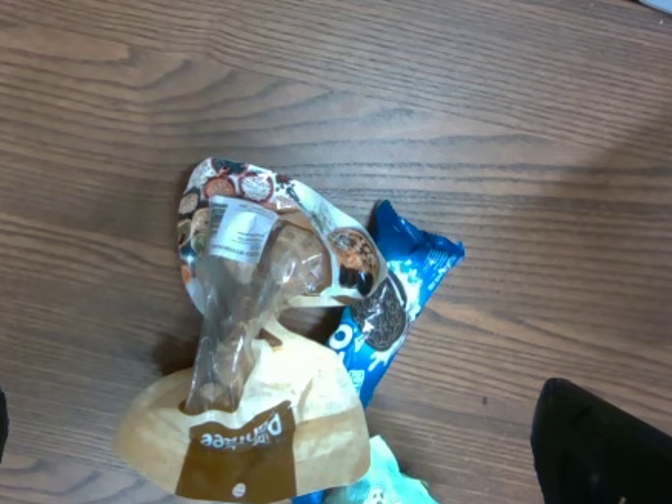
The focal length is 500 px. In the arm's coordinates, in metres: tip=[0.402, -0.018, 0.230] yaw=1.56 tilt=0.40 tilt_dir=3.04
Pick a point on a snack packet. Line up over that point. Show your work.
Snack packet: pixel (240, 434)
Spot straight below the gripper: (248, 271)
Offset right in the image ≈ -0.004 m
Offset up in the image ≈ -0.097 m
Image right, in the arm's axes = (cos(yaw), sin(yaw)) = (cos(1.56), sin(1.56)) = (0.011, 1.000)
Image up, in the arm's axes = (-sin(yaw), cos(yaw)) = (-1.000, 0.011)
Move = offset right * image right + offset up * image up = -0.004 * (0.011, 1.000) + (-0.097) * (-1.000, 0.011) = (0.097, -0.005) m
Goal = tip + move = (0.402, -0.018) + (0.097, -0.005) = (0.499, -0.023) m
Length of the move = sqrt(0.097^2 + (-0.005)^2) = 0.097 m
Lined up already (within 0.02 m)? 0.097 >= 0.02, so no
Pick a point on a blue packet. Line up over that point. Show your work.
Blue packet: pixel (422, 254)
Spot straight below the gripper: (248, 271)
Offset right in the image ≈ 0.104 m
Offset up in the image ≈ 0.008 m
Image right, in the arm's axes = (cos(yaw), sin(yaw)) = (cos(1.56), sin(1.56)) = (0.011, 1.000)
Image up, in the arm's axes = (-sin(yaw), cos(yaw)) = (-1.000, 0.011)
Move = offset right * image right + offset up * image up = 0.104 * (0.011, 1.000) + 0.008 * (-1.000, 0.011) = (-0.007, 0.104) m
Goal = tip + move = (0.402, -0.018) + (-0.007, 0.104) = (0.395, 0.086) m
Length of the move = sqrt((-0.007)^2 + 0.104^2) = 0.104 m
Lined up already (within 0.02 m)? 0.104 >= 0.02, so no
